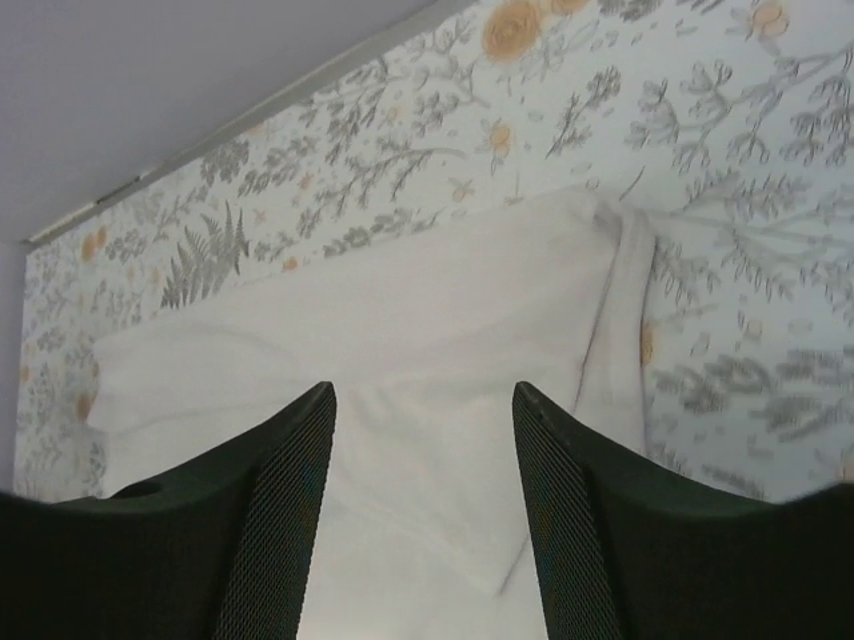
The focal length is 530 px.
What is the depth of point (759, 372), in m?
0.224
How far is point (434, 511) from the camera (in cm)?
31.6
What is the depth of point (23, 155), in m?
0.549
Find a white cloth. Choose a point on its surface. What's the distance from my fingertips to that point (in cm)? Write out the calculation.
Where the fingertips would meet: at (422, 393), depth ≈ 14.9 cm
White cloth: at (424, 326), depth ≈ 33.3 cm
Forward = object depth − fingertip depth = 33.3 − 14.9 = 18.4 cm
Right of the fingertips ≈ 0.0 cm
Down from the fingertips ≈ -1.9 cm
Total distance = √(forward² + right² + down²) = √(18.4² + 0.0² + (-1.9)²) = 18.5 cm
